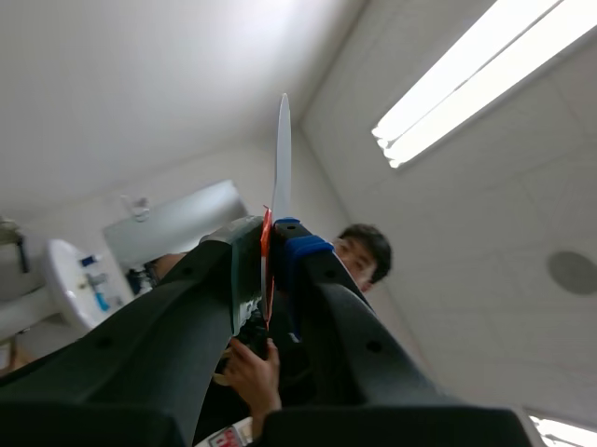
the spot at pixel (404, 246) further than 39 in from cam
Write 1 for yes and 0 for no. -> 1
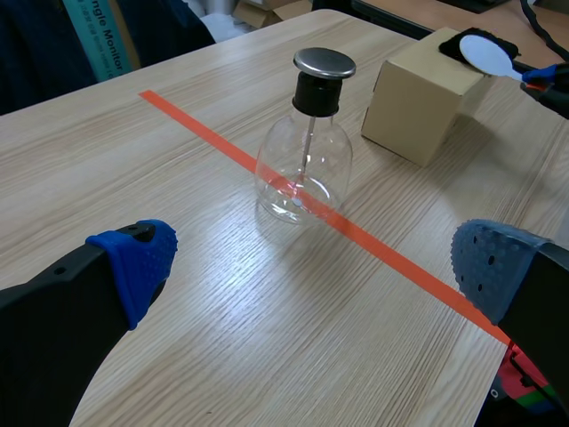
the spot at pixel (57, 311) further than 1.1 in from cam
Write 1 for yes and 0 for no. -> 1
